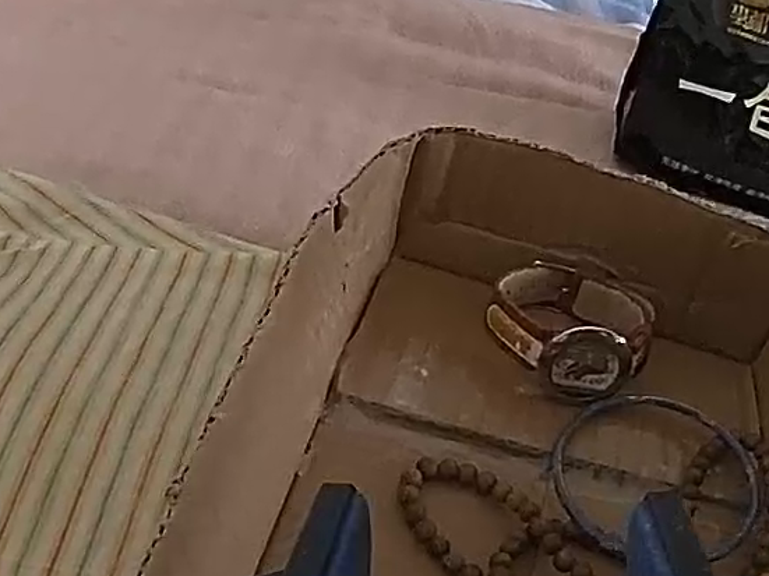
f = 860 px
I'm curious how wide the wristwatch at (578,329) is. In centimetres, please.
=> ~6.0 centimetres
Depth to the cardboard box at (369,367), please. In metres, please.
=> ~0.300 metres
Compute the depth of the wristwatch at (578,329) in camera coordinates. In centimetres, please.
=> ~31.1 centimetres
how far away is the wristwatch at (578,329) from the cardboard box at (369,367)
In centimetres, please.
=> ~7.6 centimetres
